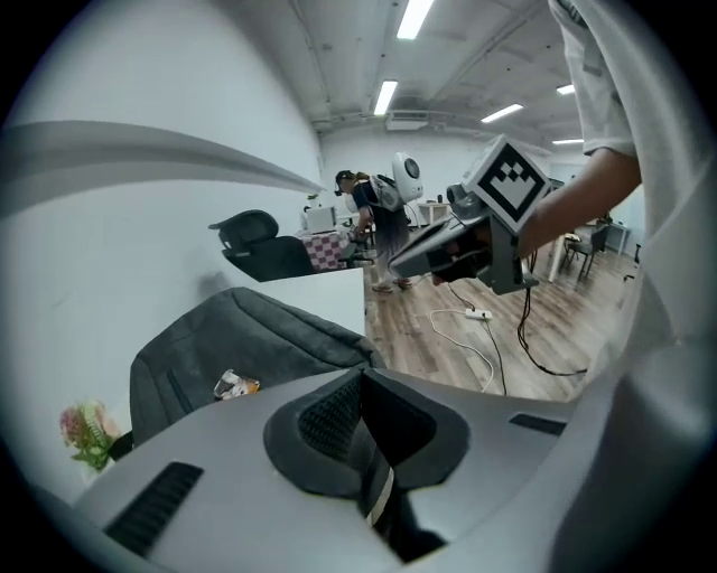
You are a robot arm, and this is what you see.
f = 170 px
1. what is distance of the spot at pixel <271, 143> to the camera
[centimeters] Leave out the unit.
117.9
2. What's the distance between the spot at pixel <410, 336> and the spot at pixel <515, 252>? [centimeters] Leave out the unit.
120.6
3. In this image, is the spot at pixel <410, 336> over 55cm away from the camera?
yes
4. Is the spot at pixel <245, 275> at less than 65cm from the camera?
no
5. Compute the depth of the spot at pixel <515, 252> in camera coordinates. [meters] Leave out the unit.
0.125
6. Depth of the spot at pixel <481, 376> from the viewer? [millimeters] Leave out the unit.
824
